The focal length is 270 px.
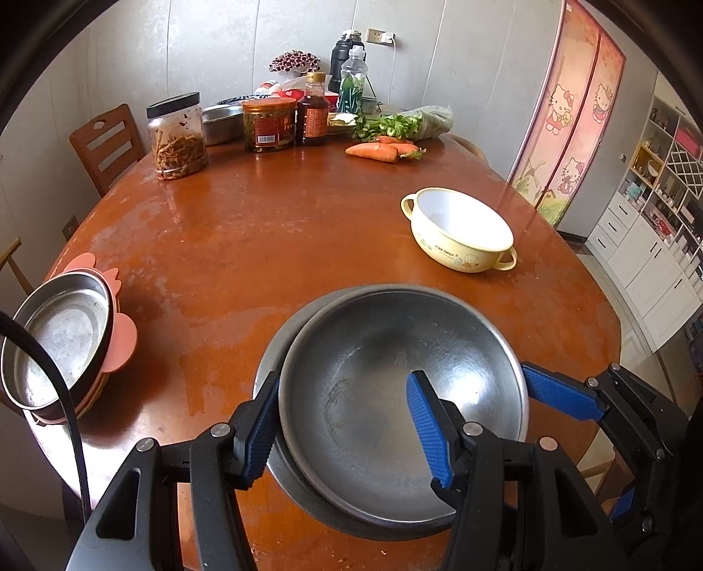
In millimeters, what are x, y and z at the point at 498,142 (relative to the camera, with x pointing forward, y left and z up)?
(1212, -903, 987)

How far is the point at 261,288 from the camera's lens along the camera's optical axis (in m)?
0.217

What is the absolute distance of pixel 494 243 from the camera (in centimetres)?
25.6

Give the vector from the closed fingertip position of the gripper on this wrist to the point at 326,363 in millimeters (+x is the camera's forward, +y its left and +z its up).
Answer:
(6, 11, 5)

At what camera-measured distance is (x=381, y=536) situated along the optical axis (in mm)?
83

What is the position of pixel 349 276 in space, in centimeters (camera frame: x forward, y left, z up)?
(23.7, 0.0, 2.7)

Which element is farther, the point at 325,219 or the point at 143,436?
the point at 325,219

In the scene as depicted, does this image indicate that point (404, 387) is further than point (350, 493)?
Yes

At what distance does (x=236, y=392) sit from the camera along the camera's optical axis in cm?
16.0

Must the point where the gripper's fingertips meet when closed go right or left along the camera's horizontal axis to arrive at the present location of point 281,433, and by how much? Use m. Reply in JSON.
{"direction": "left", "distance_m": 0.028}

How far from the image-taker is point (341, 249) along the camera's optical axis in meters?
0.259

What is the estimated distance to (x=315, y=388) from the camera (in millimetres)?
129

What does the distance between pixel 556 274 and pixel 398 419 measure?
0.329 meters

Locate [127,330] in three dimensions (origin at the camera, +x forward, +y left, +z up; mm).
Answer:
(141, 155, -16)

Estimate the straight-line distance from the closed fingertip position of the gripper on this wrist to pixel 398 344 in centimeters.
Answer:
3.8

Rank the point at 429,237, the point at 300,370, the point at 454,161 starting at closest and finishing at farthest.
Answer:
the point at 300,370
the point at 429,237
the point at 454,161

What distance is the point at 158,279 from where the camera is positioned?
0.209m

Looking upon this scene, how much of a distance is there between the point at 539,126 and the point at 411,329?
1.892 metres

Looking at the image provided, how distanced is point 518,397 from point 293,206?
0.961 feet

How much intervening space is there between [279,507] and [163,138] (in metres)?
0.476

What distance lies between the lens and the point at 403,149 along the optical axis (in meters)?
0.422

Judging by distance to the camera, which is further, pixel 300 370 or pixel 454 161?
pixel 454 161

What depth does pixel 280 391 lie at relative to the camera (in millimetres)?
105

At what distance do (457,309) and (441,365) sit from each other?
0.034m

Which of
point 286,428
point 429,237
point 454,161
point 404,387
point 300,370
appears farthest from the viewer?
point 454,161

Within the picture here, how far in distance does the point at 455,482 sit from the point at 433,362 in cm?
9.2

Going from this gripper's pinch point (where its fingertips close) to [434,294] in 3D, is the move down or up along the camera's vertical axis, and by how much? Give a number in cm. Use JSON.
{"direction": "up", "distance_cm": 4.1}
